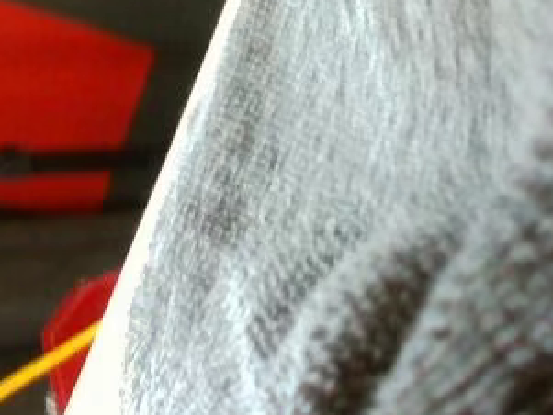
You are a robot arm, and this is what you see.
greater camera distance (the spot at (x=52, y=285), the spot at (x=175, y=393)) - the spot at (x=52, y=285)
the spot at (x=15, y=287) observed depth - 60in
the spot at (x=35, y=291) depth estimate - 60in
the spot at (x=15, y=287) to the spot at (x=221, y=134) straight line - 55in
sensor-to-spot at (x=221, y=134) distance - 7in
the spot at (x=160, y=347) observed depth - 7in
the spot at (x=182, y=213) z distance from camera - 7in
